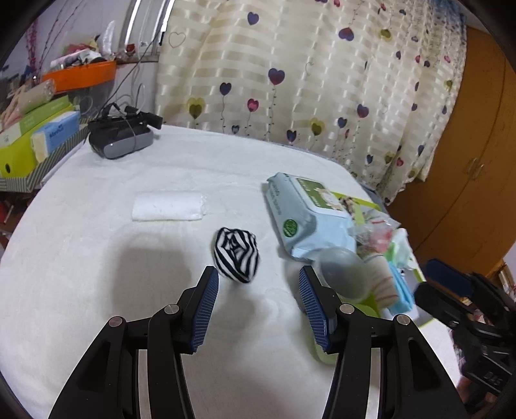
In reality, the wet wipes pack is 10.0 cm wide.
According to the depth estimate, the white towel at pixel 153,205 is 22.9 cm from the camera.
